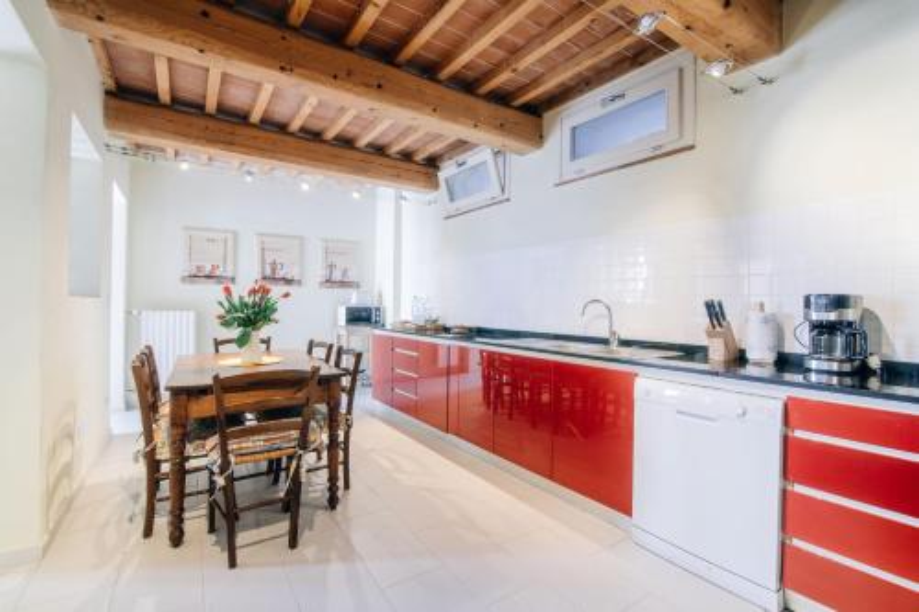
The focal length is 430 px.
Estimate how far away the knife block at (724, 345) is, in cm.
218.0
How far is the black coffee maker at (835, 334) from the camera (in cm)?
173.7
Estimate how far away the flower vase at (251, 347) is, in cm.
269.9
